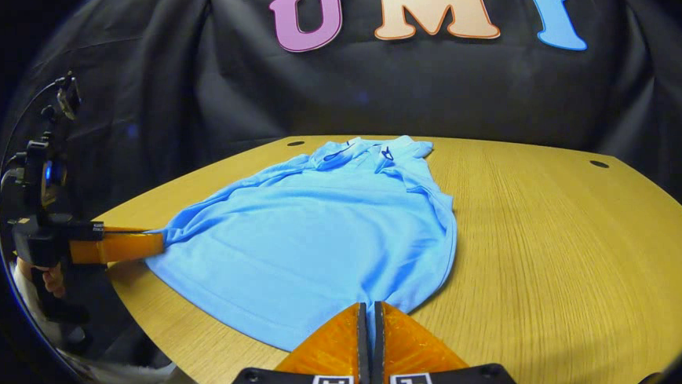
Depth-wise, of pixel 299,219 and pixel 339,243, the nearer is pixel 339,243.
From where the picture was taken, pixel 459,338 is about 12.0 centimetres away.
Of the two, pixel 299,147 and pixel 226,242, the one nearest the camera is pixel 226,242.
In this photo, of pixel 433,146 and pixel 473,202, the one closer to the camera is pixel 473,202.
